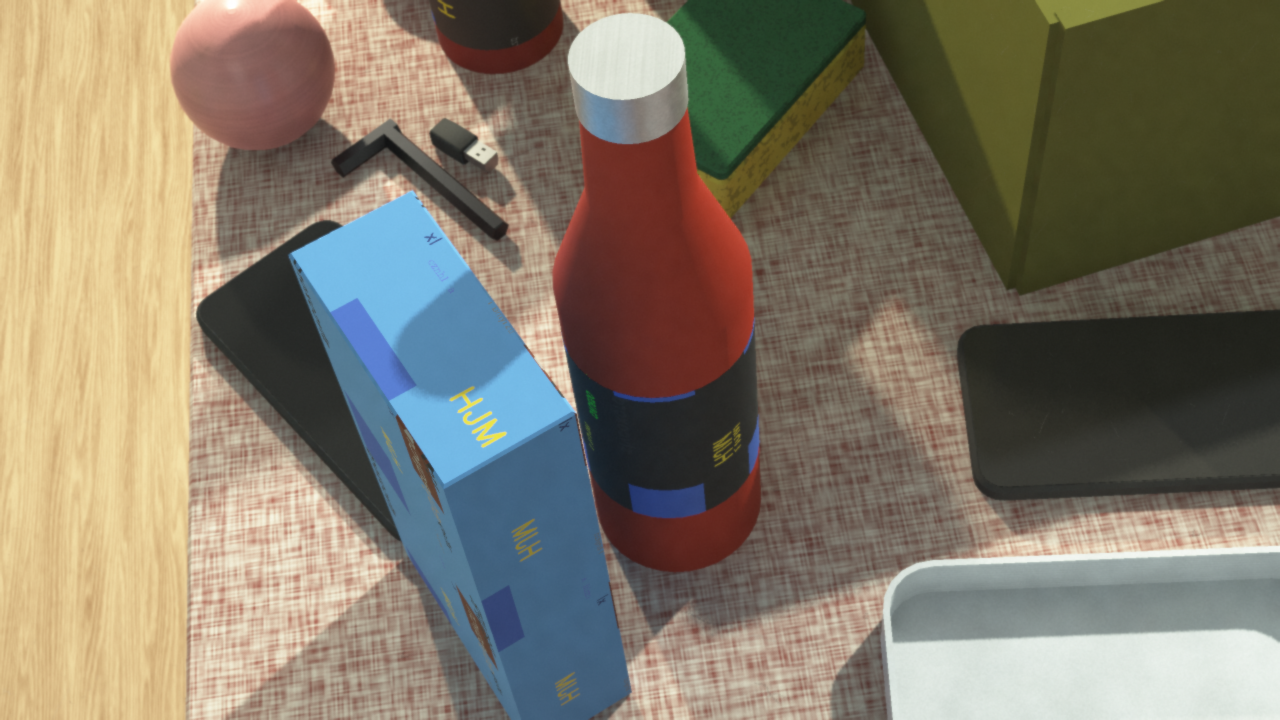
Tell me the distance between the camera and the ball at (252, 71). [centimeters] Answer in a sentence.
Looking through the camera, the ball at (252, 71) is about 70.6cm away.

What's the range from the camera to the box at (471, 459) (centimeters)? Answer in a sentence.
The box at (471, 459) appears at a camera distance of 45.2cm.

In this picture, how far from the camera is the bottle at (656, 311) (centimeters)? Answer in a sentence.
In this image, the depth of the bottle at (656, 311) is roughly 50.8cm.

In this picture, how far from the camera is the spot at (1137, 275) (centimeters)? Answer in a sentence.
The range from the camera to the spot at (1137, 275) is 68.7cm.

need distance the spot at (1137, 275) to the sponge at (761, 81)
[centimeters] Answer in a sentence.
The segment joining the spot at (1137, 275) and the sponge at (761, 81) has a length of 16.5cm.

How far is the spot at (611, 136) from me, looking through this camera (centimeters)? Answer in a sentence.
Judging by eye, the spot at (611, 136) is 46.1cm from the camera.

